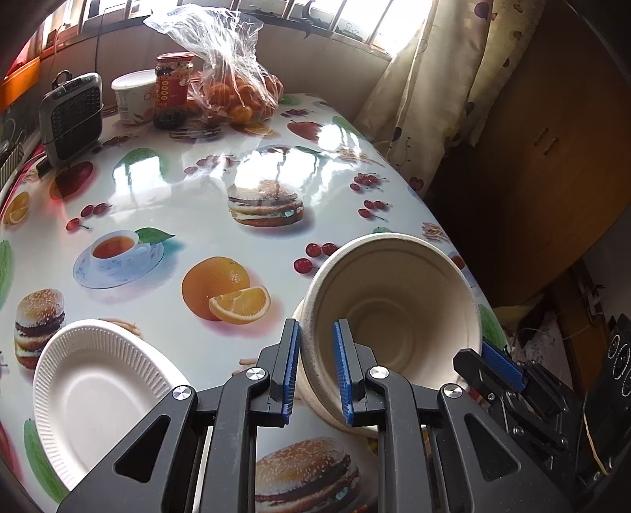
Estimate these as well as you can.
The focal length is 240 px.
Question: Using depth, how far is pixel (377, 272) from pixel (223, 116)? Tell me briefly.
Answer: Approximately 37.9 centimeters.

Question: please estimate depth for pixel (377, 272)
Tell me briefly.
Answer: Close to 16.7 centimeters.

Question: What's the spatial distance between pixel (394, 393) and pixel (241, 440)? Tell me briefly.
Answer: About 4.9 centimeters apart.

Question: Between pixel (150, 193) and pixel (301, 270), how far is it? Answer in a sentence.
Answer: The distance is about 20.5 centimeters.

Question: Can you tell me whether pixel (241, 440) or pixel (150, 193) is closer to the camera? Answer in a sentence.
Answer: Pixel (241, 440) is closer to the camera.

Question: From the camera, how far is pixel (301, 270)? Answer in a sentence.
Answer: That's 24.9 centimeters.

